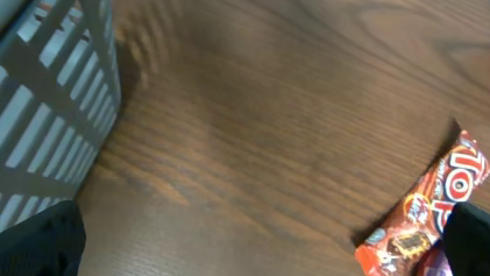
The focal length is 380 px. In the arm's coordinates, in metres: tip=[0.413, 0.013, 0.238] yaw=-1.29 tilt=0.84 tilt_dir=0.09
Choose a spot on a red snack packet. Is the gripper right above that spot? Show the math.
Red snack packet: pixel (402, 240)
Spot straight below the gripper: (201, 229)
Error right in the picture ≈ 0.170 m
Error up in the picture ≈ -0.009 m
Picture right, in the arm's axes = (cos(yaw), sin(yaw)) = (cos(-1.29), sin(-1.29)) = (0.277, -0.961)
Picture up, in the arm's axes = (-sin(yaw), cos(yaw)) = (0.961, 0.277)
Move = error right × picture right + error up × picture up = 0.170 × (0.277, -0.961) + (-0.009) × (0.961, 0.277) = (0.038, -0.166) m
Goal = tip + move = (0.413, 0.013) + (0.038, -0.166) = (0.451, -0.153) m
Length of the move = √(0.038² + (-0.166)²) = 0.170 m
Lined up (within 0.02 m)? 0.170 ≥ 0.02, so no
